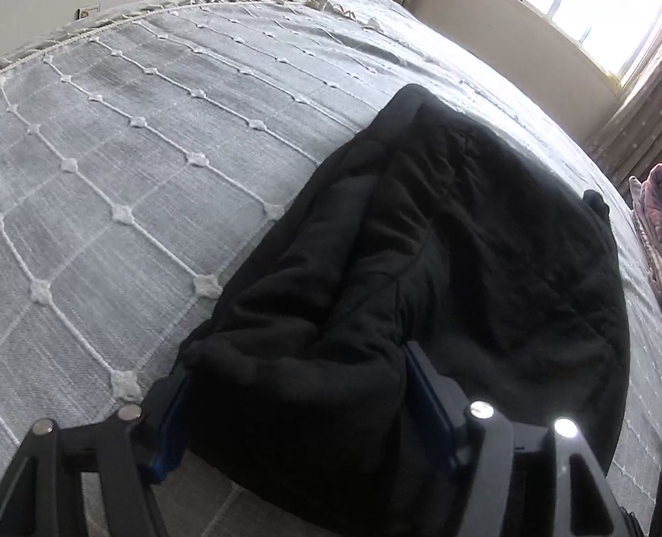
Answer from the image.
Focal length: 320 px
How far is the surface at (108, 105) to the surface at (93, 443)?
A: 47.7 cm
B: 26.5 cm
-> B
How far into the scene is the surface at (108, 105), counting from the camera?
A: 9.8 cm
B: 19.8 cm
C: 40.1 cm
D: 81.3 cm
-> B
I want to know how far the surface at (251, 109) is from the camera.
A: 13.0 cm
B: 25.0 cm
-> B
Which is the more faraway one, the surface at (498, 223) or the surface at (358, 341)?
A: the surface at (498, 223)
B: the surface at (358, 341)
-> A
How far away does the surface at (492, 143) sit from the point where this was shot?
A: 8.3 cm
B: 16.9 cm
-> B
